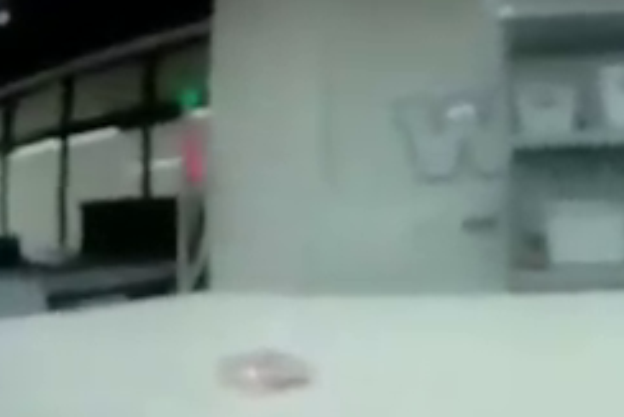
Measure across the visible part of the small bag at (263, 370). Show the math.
Physical size ≈ 8.6 cm
Opposite edges: (218, 370), (313, 370)
Size in the image = 313 - 218 = 95 px
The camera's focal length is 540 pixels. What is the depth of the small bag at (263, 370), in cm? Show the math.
Distance = focal length × physical size / size in the image = 540 × 8.6 / 95 = 48.9 cm
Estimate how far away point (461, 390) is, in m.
0.45
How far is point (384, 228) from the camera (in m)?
3.48
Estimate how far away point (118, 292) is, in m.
2.71
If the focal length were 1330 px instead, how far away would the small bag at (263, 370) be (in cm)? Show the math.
Distance = focal length × physical size / size in the image = 1330 × 8.6 / 95 = 120.4 cm
